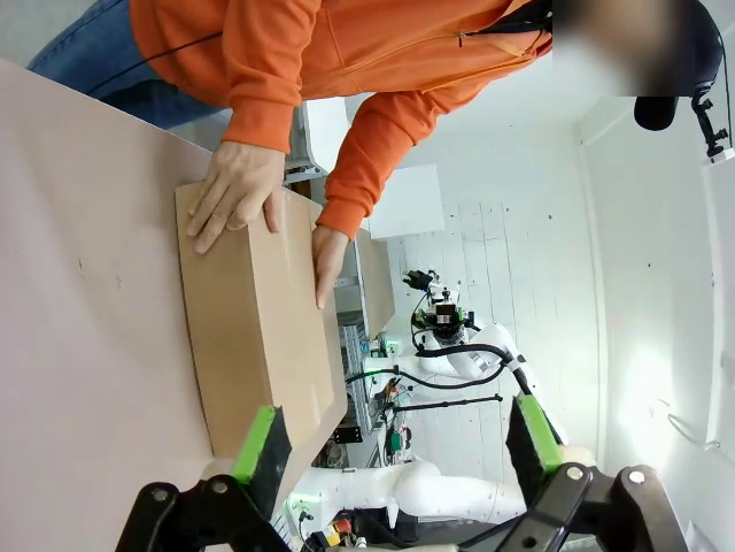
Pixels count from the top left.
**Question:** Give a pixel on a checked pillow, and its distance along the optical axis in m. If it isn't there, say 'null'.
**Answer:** null

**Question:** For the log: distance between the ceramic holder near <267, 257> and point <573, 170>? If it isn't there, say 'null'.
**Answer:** null

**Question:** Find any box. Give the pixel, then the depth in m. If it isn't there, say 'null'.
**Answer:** <258, 312>, 0.46 m

